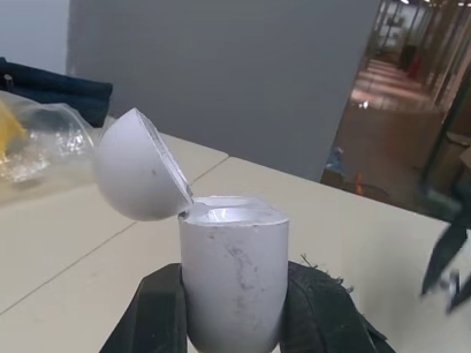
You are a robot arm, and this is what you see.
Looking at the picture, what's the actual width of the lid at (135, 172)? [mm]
About 16 millimetres.

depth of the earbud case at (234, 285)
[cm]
About 7.8 centimetres.

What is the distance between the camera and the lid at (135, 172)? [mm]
About 88 millimetres.

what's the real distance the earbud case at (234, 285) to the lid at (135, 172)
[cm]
About 2.9 centimetres.

